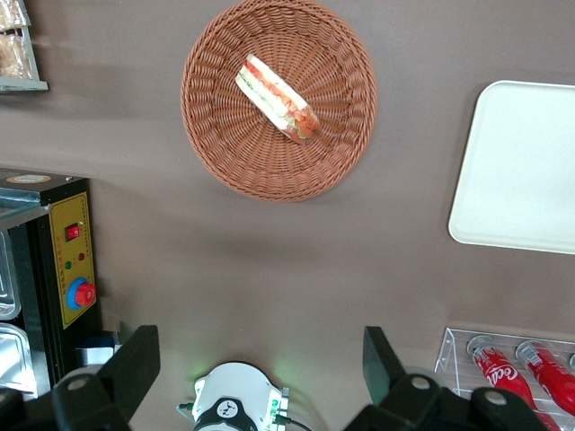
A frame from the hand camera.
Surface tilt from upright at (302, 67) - 88 deg
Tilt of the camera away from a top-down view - 18 deg
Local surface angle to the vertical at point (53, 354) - 54 deg
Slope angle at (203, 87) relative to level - 56 deg
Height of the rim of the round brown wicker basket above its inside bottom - 1.8 inches
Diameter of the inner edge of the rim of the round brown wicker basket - 11.0 inches
